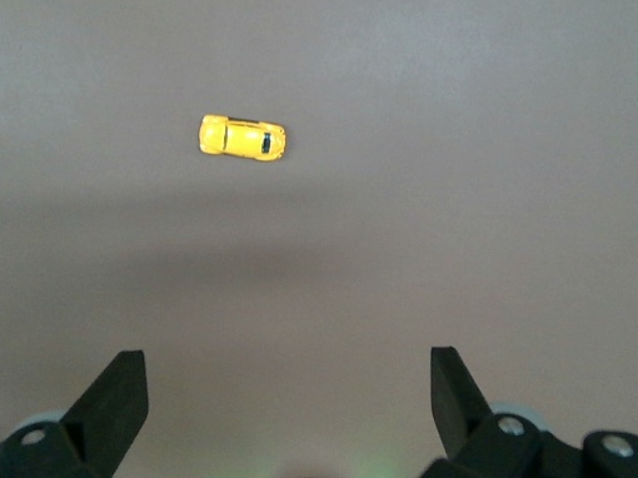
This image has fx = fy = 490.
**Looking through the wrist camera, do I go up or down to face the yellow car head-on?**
Up

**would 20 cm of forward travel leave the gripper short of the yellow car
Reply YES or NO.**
YES

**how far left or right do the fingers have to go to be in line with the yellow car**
8.1 cm left

